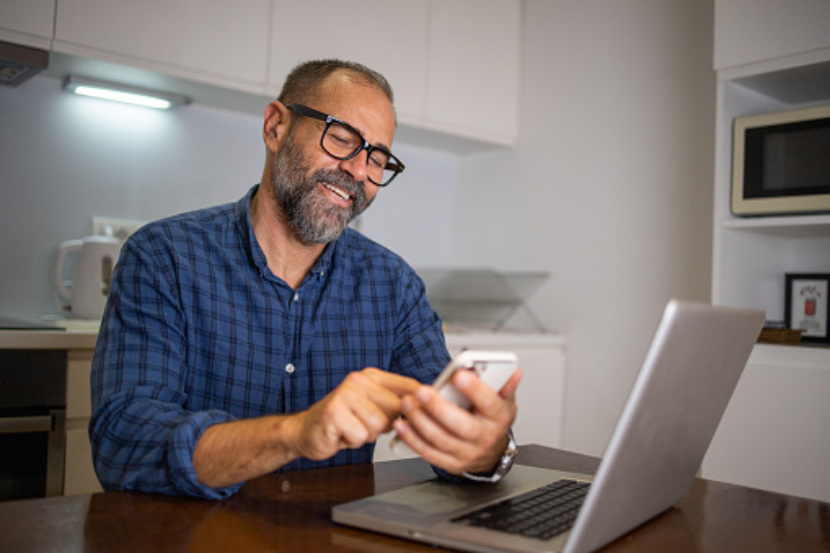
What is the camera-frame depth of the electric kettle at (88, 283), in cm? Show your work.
Opposite edges: (88, 236), (88, 320)
True size across the view ≈ 23.9 cm
Apparent size = 320 - 236 = 84 px
Focal length ≈ 780 px
Distance = focal length * true size / apparent size = 780 * 23.9 / 84 = 221.9 cm
